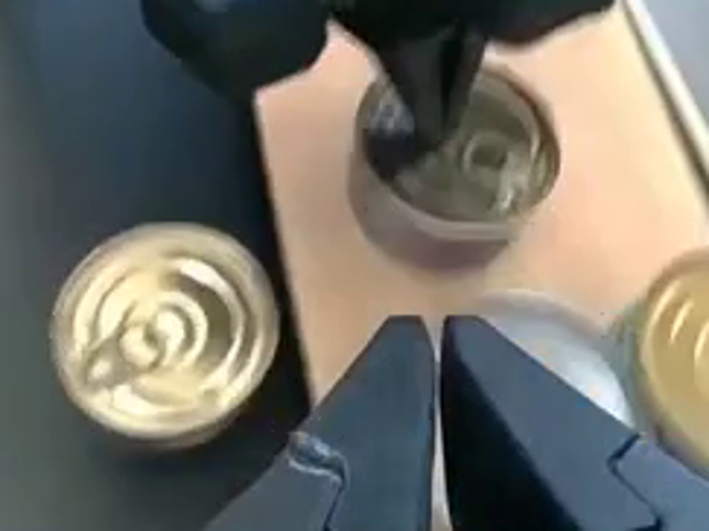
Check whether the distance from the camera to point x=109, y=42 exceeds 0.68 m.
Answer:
No
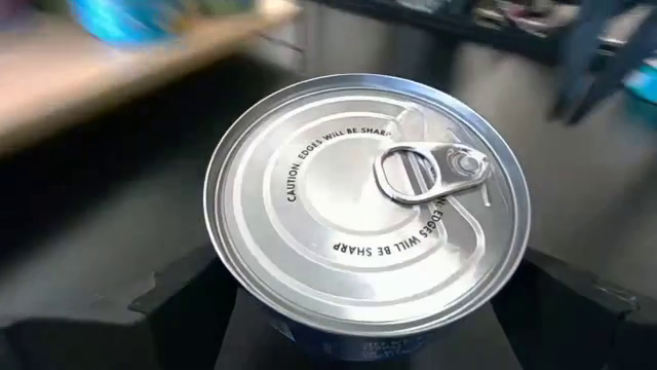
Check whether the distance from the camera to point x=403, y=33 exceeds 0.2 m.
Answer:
Yes
